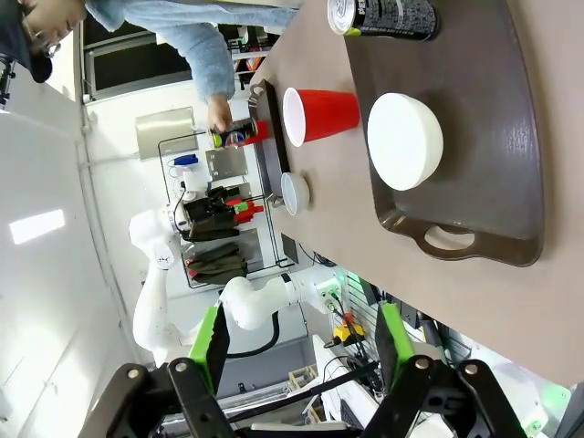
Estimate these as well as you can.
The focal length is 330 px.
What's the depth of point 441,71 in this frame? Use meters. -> 0.321
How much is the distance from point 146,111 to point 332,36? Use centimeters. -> 409.0
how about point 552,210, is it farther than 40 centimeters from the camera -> No.
